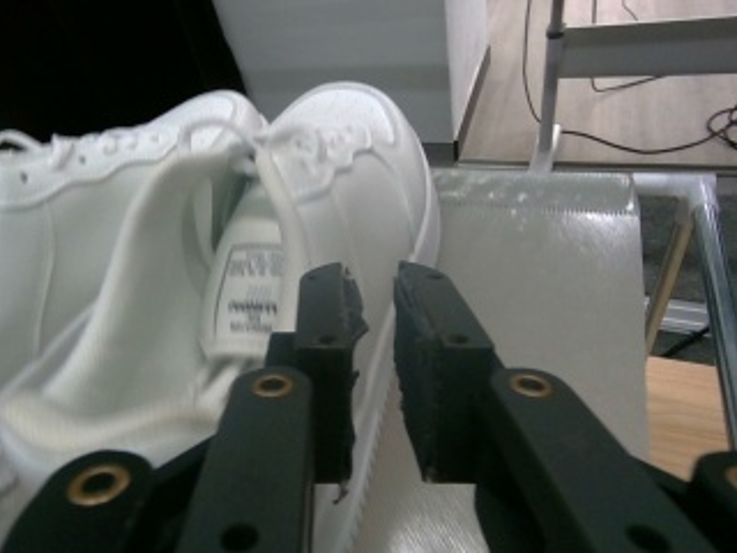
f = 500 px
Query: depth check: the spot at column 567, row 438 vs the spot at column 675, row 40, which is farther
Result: spot at column 675, row 40
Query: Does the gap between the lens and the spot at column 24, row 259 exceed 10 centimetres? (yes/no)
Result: Yes.
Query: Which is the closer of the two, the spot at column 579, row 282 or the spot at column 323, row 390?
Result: spot at column 323, row 390
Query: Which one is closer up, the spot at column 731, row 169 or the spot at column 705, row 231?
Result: spot at column 705, row 231
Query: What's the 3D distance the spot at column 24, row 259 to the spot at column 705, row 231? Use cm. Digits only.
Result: 29.9
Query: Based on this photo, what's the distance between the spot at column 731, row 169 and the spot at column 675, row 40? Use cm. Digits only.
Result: 40.5
